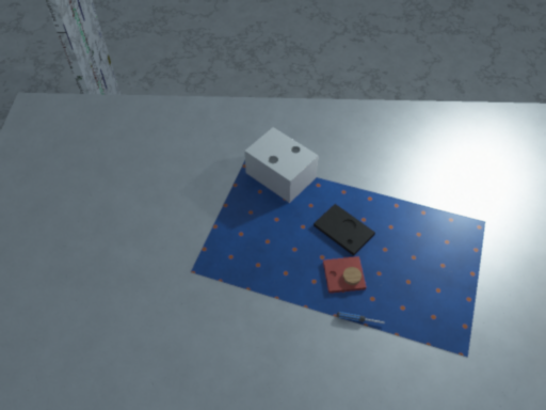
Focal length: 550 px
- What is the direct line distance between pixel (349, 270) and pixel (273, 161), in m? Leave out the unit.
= 0.283
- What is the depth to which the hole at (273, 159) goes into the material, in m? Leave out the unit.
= 0.012
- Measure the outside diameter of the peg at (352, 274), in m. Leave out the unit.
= 0.035
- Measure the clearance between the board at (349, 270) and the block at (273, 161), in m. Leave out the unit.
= 0.160
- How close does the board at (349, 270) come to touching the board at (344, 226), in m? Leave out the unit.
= 0.007
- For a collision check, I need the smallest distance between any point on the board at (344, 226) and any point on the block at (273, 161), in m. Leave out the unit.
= 0.076
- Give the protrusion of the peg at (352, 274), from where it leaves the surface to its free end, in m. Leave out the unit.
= 0.009
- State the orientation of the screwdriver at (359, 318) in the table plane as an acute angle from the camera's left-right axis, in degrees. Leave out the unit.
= 11
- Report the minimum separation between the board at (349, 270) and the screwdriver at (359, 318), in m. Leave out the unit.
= 0.043
